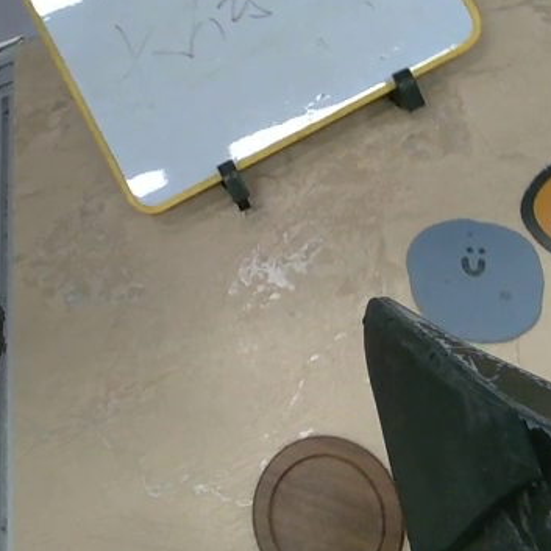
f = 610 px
Horizontal direction the small whiteboard at (258, 3) must be moved in the image to align with the gripper: left.
Direction to move the gripper sideways, toward the dark brown coaster at (327, 511): right.
The gripper is, relative to the blue-grey coaster at (476, 275) in this image, on the left.
The small whiteboard at (258, 3) is the target; the vertical direction the blue-grey coaster at (476, 275) needs to travel in the image is up.
Looking at the image, the blue-grey coaster at (476, 275) is positioned relative to the dark brown coaster at (327, 511) in this vertical direction: up.
